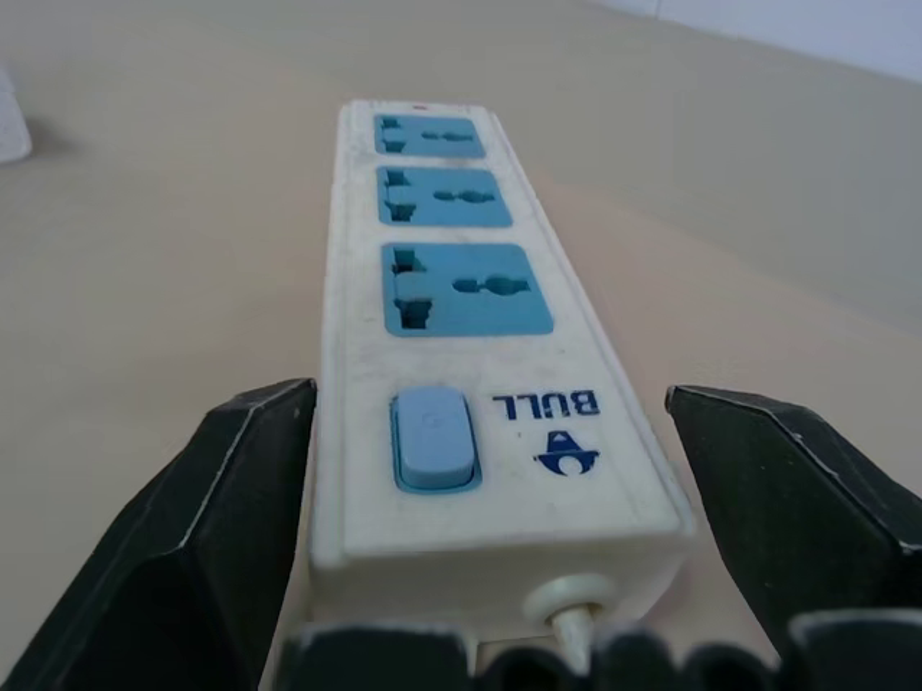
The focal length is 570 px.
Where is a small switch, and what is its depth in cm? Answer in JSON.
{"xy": [430, 439], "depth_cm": 8.8}
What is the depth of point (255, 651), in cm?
6.9
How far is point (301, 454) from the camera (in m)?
0.10
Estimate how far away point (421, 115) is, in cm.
20.1
